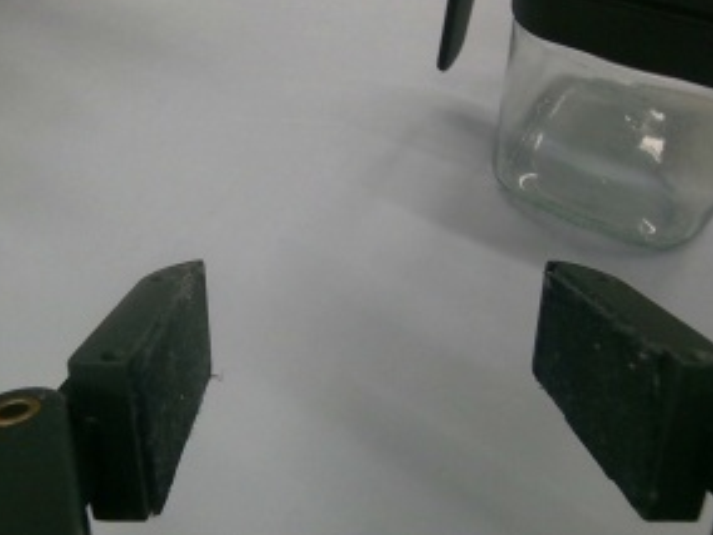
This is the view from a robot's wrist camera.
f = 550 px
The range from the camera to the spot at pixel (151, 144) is 236 mm.
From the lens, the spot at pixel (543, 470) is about 149 mm away.
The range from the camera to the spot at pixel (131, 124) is 244 mm.
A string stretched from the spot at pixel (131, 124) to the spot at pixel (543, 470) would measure 216 mm.
